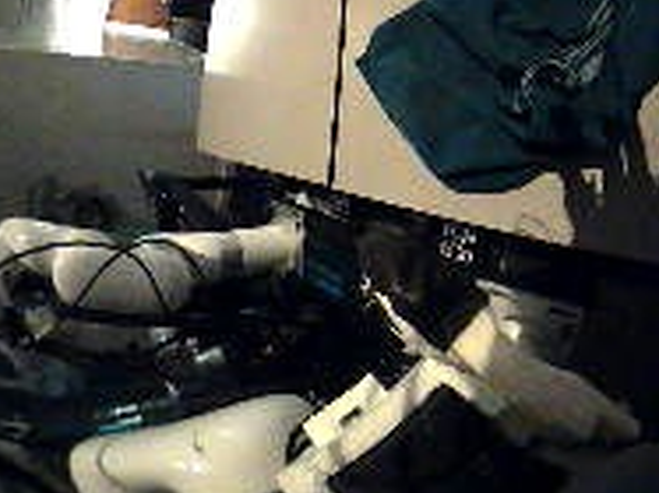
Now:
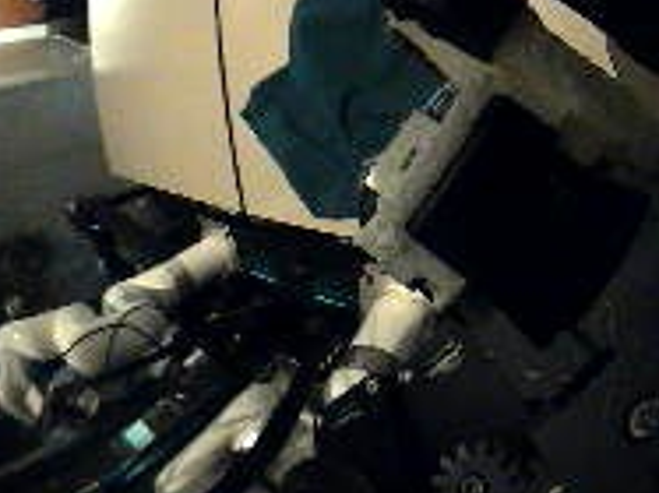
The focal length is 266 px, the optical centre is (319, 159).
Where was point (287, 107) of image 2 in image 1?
[415, 42]
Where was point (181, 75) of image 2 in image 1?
[295, 38]
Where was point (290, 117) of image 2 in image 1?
[418, 53]
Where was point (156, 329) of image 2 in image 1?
[173, 289]
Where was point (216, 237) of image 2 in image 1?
[286, 226]
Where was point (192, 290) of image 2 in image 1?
[237, 273]
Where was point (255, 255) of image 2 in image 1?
[324, 257]
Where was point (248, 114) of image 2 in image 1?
[365, 59]
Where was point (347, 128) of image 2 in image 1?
[498, 43]
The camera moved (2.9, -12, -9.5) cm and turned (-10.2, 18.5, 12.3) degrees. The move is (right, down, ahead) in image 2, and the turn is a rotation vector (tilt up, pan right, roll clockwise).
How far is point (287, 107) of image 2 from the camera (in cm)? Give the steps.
Match in image 1: (415, 42)
Lens distortion: too large to triangulate
Depth: about 35.8 cm
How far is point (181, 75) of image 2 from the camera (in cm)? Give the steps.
Match in image 1: (295, 38)
Lens distortion: too large to triangulate
Depth: about 51.2 cm
